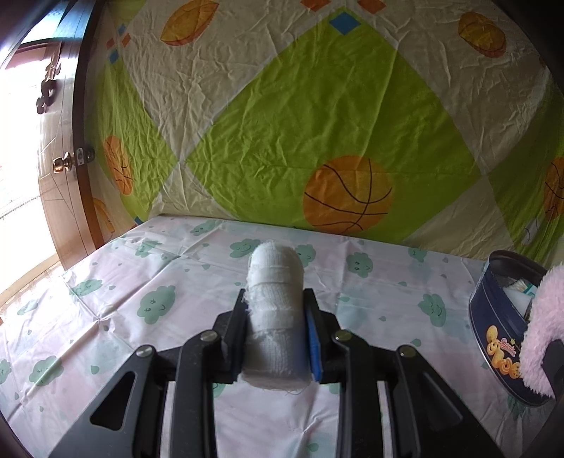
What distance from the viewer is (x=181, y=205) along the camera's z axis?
1.468 feet

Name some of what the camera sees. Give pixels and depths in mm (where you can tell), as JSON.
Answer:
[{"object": "gauze roll", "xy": [275, 310], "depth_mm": 95}, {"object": "tin", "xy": [501, 338]}]

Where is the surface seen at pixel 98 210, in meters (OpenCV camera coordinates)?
(-0.634, -0.108, 0.574)

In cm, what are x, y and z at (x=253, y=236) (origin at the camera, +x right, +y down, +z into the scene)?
(-4.1, -0.8, 39.4)

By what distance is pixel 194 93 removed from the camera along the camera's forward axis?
0.30 metres

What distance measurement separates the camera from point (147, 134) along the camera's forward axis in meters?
0.37

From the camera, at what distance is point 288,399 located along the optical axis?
0.14 metres

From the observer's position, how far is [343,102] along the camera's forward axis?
9.93 inches

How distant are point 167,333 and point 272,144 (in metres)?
0.30

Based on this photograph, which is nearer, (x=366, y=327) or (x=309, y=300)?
(x=309, y=300)

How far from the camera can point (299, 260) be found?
12.7 centimetres

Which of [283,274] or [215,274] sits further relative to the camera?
[215,274]

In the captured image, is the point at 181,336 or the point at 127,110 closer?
the point at 181,336

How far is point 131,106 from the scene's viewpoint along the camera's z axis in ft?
1.13

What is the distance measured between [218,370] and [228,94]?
0.37 meters

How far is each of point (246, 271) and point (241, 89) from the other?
0.29 m

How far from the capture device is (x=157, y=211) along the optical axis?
1.584 feet

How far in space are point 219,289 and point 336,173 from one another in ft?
0.78
